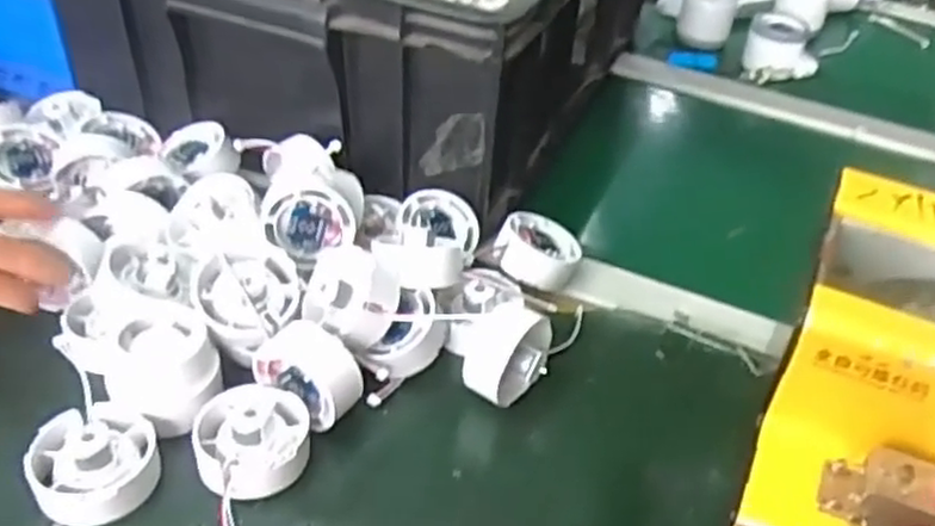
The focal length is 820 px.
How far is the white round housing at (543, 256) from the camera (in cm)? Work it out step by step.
Edges: (499, 230), (576, 270)
Real span ~ 5.9 cm
Span in pixels = sqrt((576 - 499)**2 + (270 - 230)**2) = 87 px
Depth = focal length * real span / span in pixels = 820 * 5.9 / 87 = 55.6 cm
